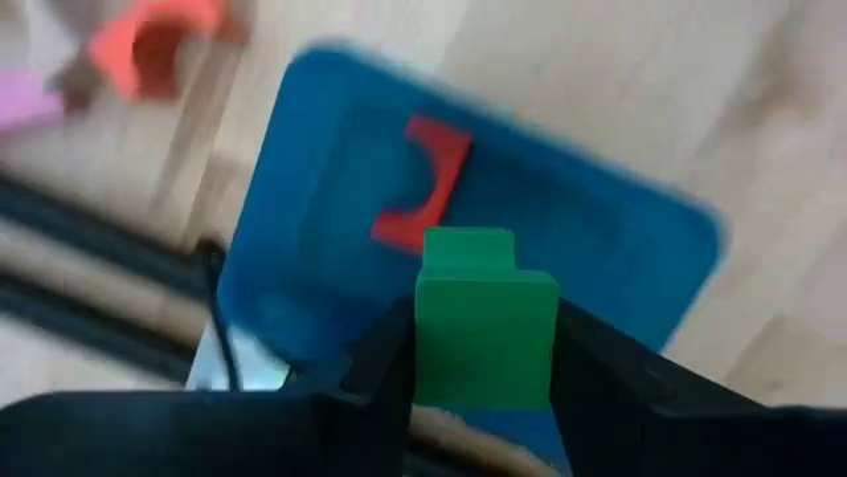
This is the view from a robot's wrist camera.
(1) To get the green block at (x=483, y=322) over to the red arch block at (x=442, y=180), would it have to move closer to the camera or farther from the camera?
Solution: farther
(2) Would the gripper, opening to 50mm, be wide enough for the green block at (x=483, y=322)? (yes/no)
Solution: yes
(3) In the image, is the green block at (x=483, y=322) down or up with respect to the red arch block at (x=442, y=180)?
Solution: down
